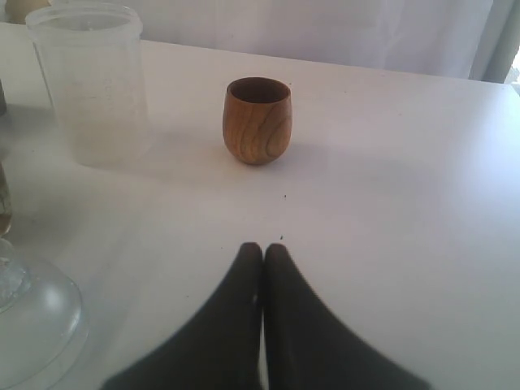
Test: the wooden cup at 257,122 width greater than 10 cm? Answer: No.
